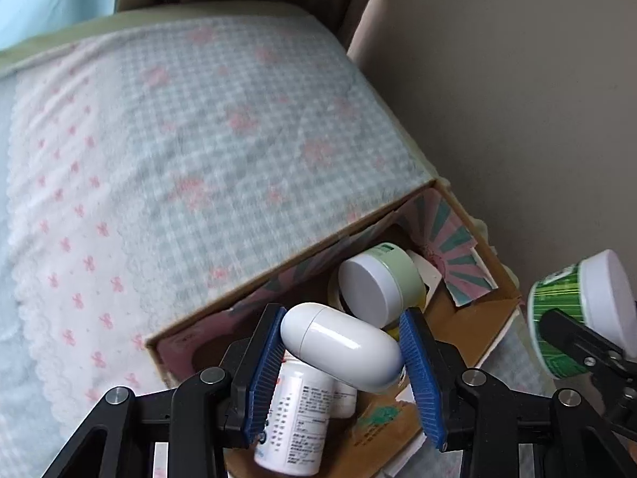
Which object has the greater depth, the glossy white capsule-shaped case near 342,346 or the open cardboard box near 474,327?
the open cardboard box

